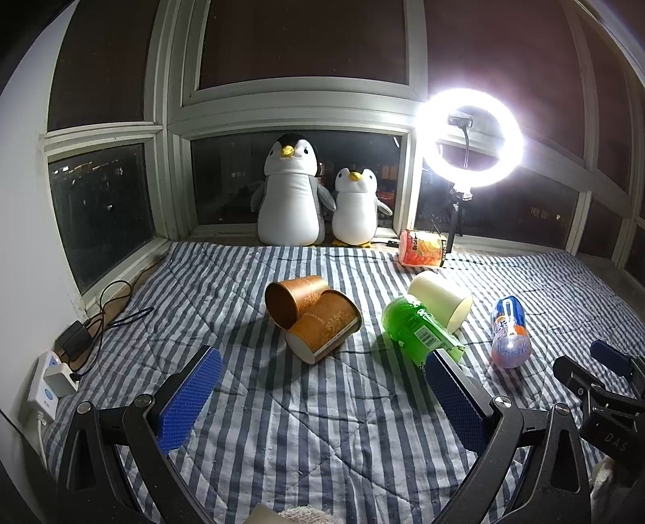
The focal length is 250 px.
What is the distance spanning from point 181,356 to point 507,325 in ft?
1.594

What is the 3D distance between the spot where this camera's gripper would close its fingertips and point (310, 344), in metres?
0.164

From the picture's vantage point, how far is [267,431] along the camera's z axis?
8.79 inches

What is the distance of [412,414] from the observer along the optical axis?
0.796ft

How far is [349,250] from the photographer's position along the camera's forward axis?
60.5 cm

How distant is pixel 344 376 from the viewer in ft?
0.974

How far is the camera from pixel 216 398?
0.827 ft

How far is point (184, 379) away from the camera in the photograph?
0.079m

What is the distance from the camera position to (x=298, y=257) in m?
0.576

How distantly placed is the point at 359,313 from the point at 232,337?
0.627 ft

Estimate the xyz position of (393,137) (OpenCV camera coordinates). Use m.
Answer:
(0.200, -0.397, 0.619)

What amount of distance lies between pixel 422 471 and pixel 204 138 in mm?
901

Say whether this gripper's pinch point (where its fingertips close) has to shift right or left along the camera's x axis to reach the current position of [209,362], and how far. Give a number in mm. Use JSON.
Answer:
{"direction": "left", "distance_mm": 51}

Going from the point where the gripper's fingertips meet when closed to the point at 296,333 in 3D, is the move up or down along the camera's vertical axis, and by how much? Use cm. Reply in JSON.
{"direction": "down", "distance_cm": 3.6}

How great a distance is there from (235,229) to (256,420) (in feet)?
2.079

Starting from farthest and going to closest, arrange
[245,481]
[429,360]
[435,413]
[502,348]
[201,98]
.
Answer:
[201,98] → [502,348] → [435,413] → [245,481] → [429,360]

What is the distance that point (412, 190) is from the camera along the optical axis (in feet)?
2.138

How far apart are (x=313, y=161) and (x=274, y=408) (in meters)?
0.545

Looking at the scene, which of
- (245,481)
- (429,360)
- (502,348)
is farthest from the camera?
(502,348)

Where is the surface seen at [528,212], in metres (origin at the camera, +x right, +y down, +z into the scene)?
(0.791, -0.240, 0.694)

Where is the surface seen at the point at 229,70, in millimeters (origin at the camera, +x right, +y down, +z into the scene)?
(-270, -583, 491)

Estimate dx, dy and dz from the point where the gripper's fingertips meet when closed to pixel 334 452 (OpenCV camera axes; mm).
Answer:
(11, 147, 75)

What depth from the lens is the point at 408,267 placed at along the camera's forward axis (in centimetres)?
55.9

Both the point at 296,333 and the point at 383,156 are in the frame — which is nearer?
the point at 296,333

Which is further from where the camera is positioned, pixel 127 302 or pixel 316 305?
pixel 127 302

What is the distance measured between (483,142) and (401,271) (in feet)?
1.551
